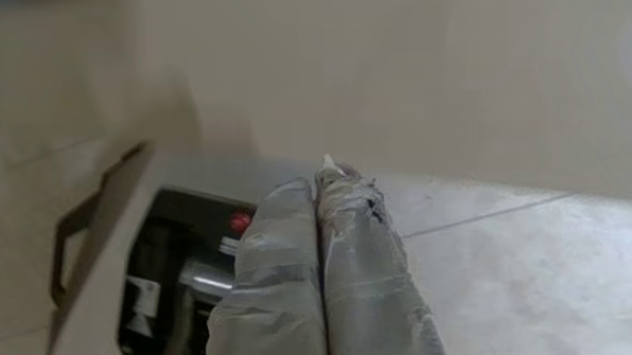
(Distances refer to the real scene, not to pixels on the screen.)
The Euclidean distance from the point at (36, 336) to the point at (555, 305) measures 101.4 centimeters.
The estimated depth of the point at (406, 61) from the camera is 26.0 centimeters.
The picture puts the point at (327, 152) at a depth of 27.0 centimeters.
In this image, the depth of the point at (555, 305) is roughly 121.0 centimeters.
